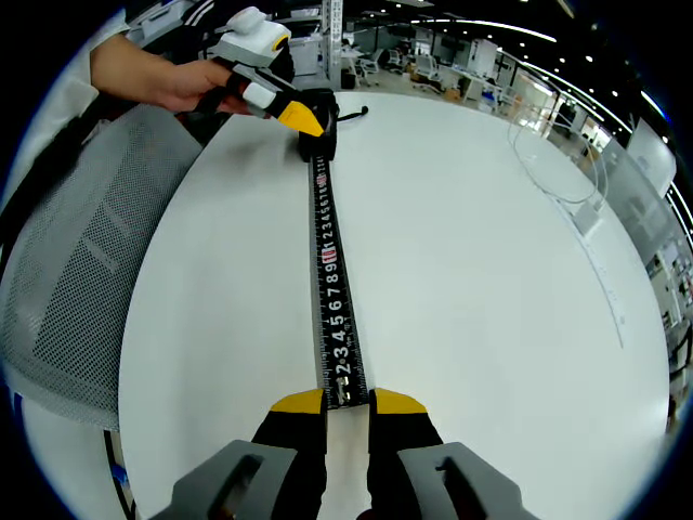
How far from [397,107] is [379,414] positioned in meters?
0.53

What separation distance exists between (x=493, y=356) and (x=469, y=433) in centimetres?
5.7

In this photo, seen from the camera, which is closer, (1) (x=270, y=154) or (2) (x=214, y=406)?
(2) (x=214, y=406)

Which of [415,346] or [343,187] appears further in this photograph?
[343,187]

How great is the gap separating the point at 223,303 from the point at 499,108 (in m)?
5.17

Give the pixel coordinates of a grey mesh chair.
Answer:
(80, 260)

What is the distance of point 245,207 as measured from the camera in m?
0.21

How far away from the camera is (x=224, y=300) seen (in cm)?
15.0

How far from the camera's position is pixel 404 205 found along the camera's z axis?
208 millimetres

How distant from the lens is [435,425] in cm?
11.2

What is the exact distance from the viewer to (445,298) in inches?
6.16

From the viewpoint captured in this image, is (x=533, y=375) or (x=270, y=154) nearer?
(x=533, y=375)

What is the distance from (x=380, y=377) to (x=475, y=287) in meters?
0.10

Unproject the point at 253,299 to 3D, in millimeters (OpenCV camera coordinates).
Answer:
(-68, 17, 151)

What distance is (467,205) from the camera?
0.697ft

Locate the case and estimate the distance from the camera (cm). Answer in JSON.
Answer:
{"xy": [322, 122], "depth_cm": 21.8}

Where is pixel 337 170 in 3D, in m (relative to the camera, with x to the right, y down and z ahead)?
(-0.015, -0.121, 0.244)

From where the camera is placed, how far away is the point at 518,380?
0.12m

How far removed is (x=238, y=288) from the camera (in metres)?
0.16
